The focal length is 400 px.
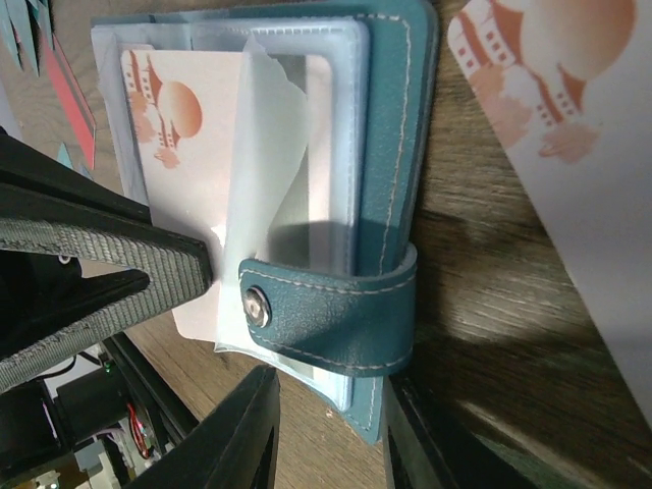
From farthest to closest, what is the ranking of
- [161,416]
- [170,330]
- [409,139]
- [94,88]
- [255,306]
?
[161,416] > [170,330] > [94,88] > [255,306] > [409,139]

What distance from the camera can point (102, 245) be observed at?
0.328 ft

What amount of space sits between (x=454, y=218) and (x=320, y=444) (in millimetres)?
106

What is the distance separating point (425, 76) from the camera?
6.3 cm

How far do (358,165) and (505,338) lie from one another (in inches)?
1.61

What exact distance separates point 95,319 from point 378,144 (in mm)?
91

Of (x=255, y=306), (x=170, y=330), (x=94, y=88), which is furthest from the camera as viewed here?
(x=170, y=330)

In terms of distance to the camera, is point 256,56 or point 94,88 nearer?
point 256,56

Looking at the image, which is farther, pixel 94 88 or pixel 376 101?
pixel 94 88

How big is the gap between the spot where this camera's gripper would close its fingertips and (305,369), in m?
0.012

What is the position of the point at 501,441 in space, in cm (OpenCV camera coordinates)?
(3.5, 3.9, 7.8)

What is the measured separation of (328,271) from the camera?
8.5 cm

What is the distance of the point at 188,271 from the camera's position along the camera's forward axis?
0.108 meters

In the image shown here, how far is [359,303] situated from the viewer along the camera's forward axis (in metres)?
0.072

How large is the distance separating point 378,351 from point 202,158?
0.063m

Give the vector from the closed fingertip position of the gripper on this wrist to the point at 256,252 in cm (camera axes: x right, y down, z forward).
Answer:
(-1.9, -3.2, 0.6)

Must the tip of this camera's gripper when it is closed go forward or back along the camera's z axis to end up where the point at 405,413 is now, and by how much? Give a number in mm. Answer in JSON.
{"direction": "back", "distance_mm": 24}

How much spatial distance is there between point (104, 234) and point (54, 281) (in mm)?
49

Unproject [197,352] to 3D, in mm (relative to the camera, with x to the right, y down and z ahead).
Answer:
(-71, 61, 221)

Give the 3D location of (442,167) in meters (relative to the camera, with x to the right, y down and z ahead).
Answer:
(0.021, -0.013, 0.069)

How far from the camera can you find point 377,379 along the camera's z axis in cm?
9.1

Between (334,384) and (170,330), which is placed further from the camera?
(170,330)

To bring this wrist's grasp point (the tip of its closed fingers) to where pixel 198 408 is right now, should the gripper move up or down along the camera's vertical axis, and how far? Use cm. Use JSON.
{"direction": "down", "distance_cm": 7.4}

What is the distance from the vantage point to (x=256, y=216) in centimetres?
9.7

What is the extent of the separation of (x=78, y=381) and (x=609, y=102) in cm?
49.7

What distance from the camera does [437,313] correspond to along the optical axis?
0.080 m

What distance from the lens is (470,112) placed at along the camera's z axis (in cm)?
6.2
